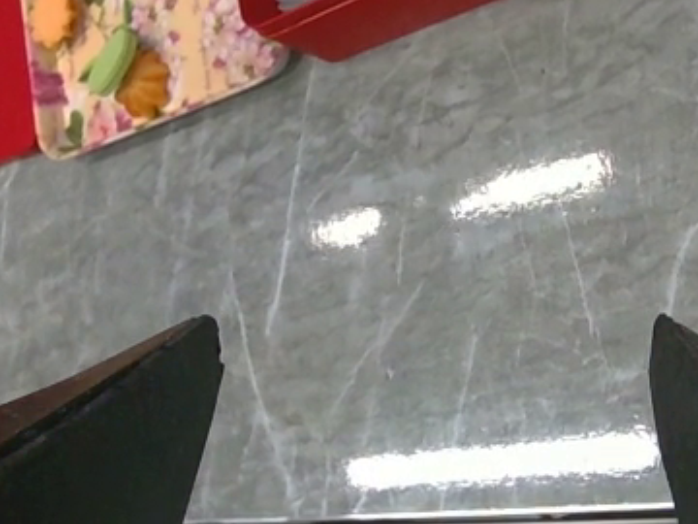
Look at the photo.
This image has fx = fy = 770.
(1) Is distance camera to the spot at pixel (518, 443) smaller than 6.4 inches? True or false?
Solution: false
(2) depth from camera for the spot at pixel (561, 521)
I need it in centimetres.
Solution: 35.2 centimetres
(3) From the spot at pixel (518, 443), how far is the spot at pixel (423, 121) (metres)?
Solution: 0.169 metres
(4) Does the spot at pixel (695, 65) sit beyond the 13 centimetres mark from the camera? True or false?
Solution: true
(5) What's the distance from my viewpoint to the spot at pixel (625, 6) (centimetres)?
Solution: 33.3 centimetres
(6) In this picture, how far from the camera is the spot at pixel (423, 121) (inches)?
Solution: 15.5 inches
